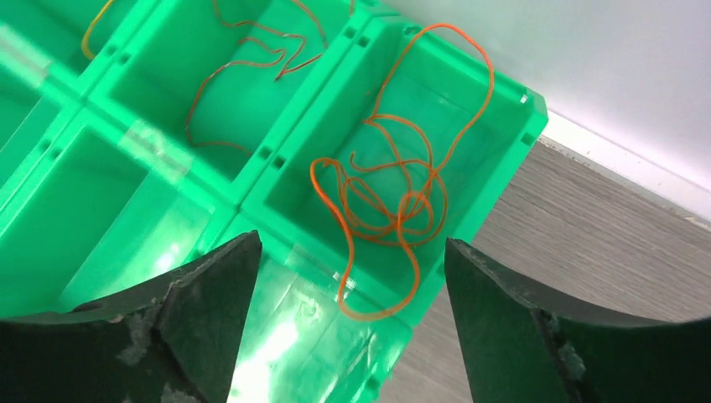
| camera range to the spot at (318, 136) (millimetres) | 227 |
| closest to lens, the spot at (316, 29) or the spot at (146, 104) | spot at (146, 104) |
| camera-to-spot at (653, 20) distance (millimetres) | 185 |
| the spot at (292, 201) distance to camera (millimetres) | 258 |
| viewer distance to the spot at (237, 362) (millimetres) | 274 |
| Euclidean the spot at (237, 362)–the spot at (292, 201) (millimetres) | 131 |
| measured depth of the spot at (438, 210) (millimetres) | 279 |
